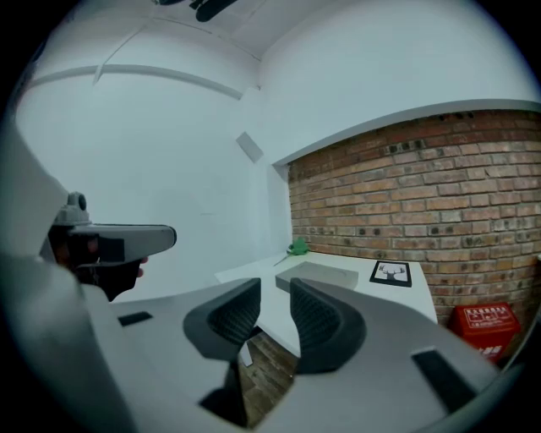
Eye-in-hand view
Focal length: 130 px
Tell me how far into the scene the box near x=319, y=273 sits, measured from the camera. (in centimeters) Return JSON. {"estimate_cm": 41.3}
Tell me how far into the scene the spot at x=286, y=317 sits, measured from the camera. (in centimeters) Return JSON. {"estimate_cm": 27.7}
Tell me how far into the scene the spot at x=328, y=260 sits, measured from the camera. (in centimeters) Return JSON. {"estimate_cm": 65.9}
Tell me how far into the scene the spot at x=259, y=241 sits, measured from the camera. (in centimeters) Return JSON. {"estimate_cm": 93.2}
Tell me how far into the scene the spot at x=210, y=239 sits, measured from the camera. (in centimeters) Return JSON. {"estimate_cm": 73.1}
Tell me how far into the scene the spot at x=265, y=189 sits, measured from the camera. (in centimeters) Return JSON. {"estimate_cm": 88.8}
